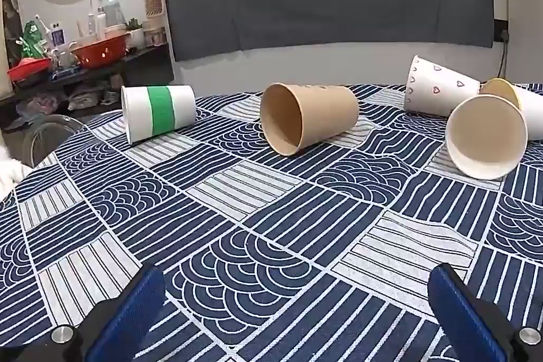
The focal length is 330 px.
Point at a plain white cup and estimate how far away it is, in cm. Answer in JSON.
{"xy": [485, 129], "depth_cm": 25.0}
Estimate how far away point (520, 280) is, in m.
0.15
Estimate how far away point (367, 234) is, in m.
0.21
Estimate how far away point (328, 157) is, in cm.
30.8
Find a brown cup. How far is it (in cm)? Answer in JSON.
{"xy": [323, 103], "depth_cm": 30.2}
